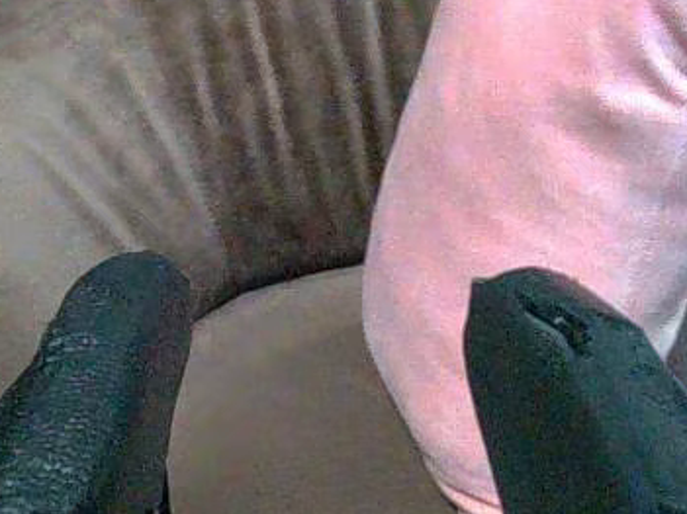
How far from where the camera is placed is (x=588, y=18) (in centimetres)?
38.8

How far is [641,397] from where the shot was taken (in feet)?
0.237

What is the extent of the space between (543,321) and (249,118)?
0.619 metres

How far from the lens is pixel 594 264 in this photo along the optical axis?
423 mm

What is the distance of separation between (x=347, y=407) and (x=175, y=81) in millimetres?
300

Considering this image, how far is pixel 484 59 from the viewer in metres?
0.446

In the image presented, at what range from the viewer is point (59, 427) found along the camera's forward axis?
6.3cm

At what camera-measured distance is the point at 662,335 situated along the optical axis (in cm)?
45.0

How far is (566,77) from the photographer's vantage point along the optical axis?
15.70 inches

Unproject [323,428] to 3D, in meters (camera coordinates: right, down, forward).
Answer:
(-0.015, 0.129, 0.600)

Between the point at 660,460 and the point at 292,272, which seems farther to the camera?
the point at 292,272

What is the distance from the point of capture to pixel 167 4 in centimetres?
64.3

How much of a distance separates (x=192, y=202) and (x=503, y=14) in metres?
0.338

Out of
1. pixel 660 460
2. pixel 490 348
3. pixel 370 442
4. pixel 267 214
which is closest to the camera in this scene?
pixel 660 460

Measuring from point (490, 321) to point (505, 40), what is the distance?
1.201ft

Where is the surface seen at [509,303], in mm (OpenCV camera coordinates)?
(18, 5, 90)

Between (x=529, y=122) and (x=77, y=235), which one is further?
(x=77, y=235)

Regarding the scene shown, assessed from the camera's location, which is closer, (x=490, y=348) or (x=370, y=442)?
(x=490, y=348)

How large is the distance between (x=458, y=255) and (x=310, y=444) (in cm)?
19.9

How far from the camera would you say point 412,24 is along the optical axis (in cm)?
69.8

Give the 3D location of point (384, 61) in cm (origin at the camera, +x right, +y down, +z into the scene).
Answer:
(3.6, -17.2, 70.2)

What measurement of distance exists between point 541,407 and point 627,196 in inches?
13.51

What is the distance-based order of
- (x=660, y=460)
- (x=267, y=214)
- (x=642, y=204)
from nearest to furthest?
(x=660, y=460) → (x=642, y=204) → (x=267, y=214)
